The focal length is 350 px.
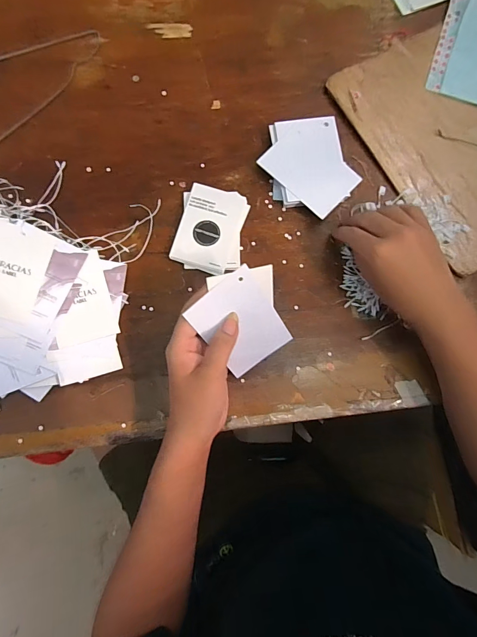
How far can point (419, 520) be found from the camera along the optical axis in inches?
19.08

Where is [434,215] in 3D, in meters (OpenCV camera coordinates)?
(0.226, -0.118, 0.404)

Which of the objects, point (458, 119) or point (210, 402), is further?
point (458, 119)

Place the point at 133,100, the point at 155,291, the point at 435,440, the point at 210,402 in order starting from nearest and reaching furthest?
the point at 210,402 < the point at 155,291 < the point at 133,100 < the point at 435,440

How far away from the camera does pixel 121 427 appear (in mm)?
356

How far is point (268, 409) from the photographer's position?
0.365 metres

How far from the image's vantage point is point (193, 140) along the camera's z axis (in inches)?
16.38

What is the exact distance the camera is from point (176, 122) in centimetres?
41.8

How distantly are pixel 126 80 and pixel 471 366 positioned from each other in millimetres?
494

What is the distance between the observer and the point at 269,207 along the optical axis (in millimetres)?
404

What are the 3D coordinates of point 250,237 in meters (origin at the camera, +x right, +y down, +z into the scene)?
(0.013, -0.091, 0.396)

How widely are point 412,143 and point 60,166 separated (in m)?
0.413

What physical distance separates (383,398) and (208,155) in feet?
1.105

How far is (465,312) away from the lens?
0.323 m

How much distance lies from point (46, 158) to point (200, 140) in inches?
7.03

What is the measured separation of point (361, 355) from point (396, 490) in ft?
0.847

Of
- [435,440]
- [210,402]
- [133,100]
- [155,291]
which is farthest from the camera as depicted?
[435,440]

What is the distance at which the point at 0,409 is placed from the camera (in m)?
0.353

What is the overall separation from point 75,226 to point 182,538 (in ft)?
1.122

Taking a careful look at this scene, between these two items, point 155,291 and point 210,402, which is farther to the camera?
point 155,291

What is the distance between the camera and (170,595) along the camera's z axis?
323 millimetres

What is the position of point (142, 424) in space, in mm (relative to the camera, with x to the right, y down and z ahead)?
(-98, 107, 358)

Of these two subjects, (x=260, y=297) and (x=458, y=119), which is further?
(x=458, y=119)
